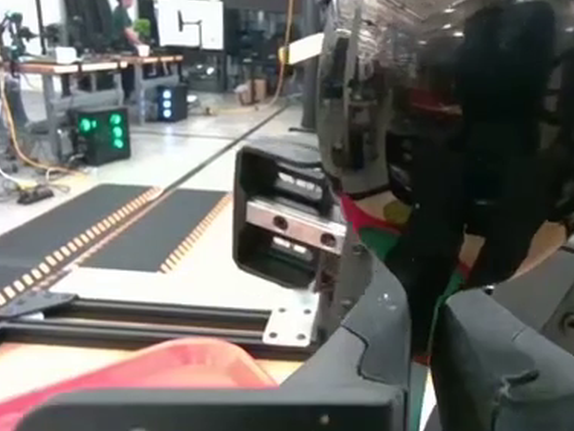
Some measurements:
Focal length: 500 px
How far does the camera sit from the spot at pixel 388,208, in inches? That's 4 in.
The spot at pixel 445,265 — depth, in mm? Roughly 91 mm from the viewpoint.
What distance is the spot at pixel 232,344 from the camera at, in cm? I'd say 54 cm.
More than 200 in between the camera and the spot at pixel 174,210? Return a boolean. False
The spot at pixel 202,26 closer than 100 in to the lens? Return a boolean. False
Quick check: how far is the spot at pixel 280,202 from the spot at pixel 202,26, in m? Roughly 5.80 m in a straight line.
